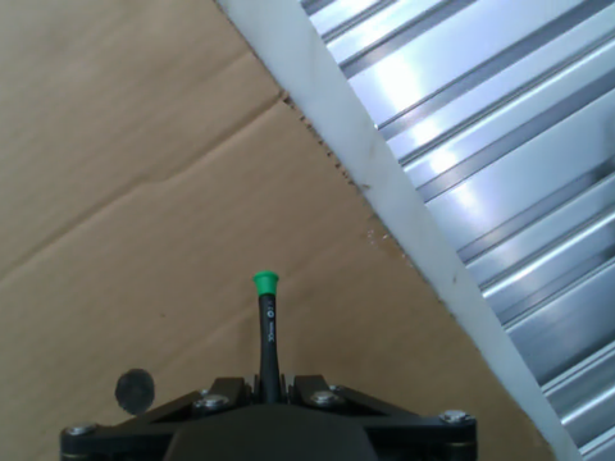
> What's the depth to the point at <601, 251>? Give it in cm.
32.1 centimetres
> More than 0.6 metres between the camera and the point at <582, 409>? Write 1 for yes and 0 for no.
0
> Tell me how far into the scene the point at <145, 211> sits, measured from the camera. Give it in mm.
297 millimetres
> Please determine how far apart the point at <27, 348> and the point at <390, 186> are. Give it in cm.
20.7 centimetres
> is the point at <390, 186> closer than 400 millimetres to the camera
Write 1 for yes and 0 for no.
1
